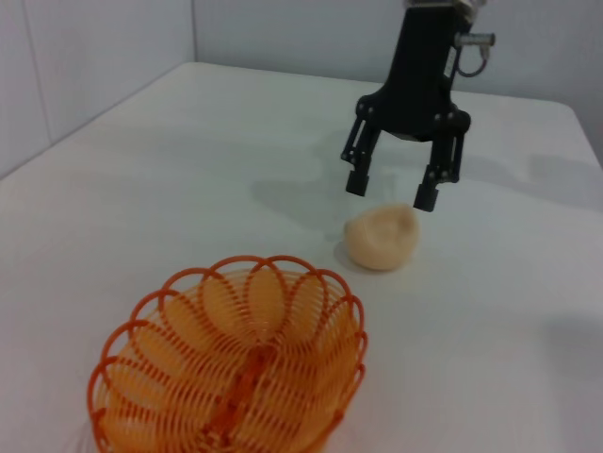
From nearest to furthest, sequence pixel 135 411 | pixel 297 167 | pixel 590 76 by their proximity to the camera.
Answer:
1. pixel 135 411
2. pixel 297 167
3. pixel 590 76

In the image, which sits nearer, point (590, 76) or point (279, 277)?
point (279, 277)

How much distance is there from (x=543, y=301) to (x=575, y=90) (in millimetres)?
532

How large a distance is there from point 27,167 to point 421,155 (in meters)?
0.434

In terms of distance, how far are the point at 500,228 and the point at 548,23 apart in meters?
0.437

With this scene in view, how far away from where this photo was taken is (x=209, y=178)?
602mm

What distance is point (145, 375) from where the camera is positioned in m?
0.345

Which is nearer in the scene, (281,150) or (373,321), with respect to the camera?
(373,321)

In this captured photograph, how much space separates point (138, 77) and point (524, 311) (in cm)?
58.4

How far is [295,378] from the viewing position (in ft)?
1.163

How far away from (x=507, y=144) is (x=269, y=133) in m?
0.295

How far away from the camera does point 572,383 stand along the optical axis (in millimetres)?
386

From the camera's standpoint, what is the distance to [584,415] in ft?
1.192

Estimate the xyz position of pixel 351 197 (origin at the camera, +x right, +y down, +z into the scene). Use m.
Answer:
(0.057, -0.032, 0.578)

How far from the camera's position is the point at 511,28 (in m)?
0.839

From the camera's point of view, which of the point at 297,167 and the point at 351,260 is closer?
the point at 351,260

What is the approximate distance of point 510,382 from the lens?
15.09 inches

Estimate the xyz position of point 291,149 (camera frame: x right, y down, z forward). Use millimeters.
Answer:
(-4, -93, 673)

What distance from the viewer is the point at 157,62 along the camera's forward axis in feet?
2.719

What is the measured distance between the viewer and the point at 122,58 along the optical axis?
0.742m

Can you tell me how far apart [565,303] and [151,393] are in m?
0.322

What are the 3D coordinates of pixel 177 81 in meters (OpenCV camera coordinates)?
(-0.177, -0.221, 0.866)

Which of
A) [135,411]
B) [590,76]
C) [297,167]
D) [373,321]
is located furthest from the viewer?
[590,76]
